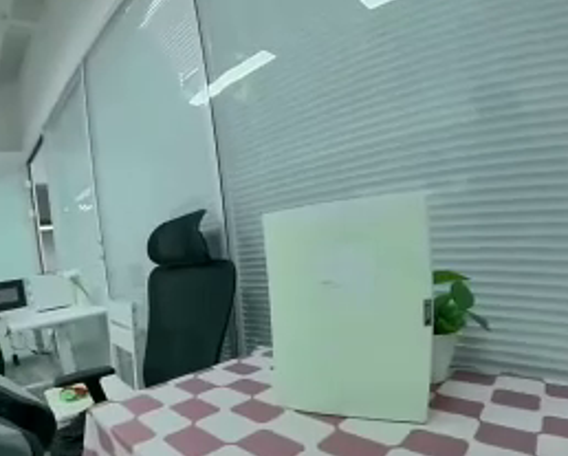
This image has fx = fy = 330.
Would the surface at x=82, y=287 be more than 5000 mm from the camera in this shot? No.
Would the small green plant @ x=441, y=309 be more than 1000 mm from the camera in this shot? No.
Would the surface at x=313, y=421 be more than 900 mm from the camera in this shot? No.
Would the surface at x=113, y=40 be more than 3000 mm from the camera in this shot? No.
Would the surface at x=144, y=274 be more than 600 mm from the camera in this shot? Yes.
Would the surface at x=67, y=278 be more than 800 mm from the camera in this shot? Yes.
